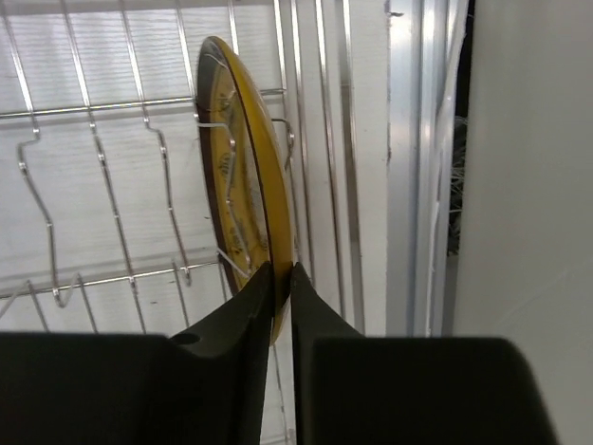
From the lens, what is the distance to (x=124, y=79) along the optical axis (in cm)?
23.8

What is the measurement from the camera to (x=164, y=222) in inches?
10.57

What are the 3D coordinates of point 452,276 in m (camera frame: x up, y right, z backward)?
(-0.057, 0.163, -0.385)

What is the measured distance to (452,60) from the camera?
0.325 m

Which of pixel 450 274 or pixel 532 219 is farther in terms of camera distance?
pixel 450 274

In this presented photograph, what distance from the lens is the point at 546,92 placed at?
0.264m

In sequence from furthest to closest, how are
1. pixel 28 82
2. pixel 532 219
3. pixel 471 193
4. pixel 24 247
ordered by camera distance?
pixel 471 193
pixel 532 219
pixel 24 247
pixel 28 82

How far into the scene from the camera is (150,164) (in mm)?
256

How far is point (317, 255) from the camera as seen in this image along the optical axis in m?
0.300

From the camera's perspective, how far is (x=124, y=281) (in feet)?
0.902

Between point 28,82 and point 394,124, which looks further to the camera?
point 394,124

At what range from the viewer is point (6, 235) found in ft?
0.820

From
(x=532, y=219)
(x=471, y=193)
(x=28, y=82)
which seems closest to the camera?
(x=28, y=82)

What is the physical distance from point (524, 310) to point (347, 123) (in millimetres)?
211

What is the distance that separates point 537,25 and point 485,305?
0.774ft

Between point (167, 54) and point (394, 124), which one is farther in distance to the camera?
point (394, 124)

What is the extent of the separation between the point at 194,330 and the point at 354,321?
0.264 metres

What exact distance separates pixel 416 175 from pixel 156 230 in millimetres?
222

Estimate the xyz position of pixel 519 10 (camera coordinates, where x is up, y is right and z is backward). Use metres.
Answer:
(0.161, 0.169, -0.281)

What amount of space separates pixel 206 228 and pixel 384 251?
149 mm

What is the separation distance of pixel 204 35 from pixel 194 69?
0.022 metres

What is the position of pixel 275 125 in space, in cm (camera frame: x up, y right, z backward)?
(6.9, -1.5, -26.5)

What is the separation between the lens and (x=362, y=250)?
1.012 feet
